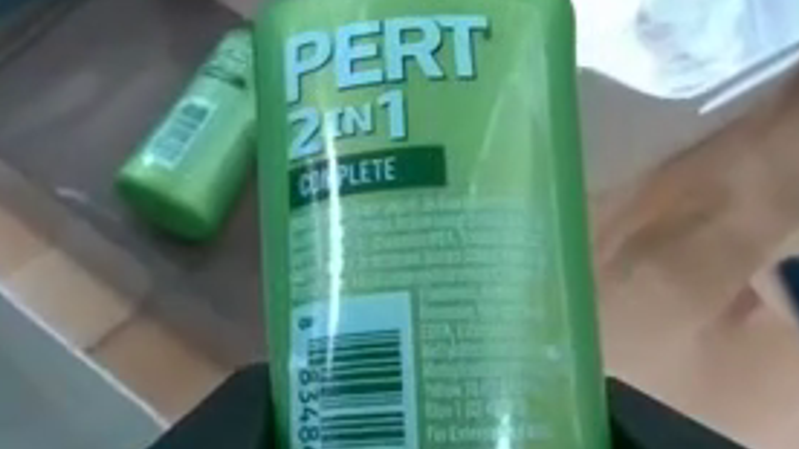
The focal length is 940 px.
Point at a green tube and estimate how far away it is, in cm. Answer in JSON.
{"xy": [432, 299], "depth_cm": 8.1}
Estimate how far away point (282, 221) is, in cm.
9.0
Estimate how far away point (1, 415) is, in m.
0.30
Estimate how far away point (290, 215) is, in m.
0.09
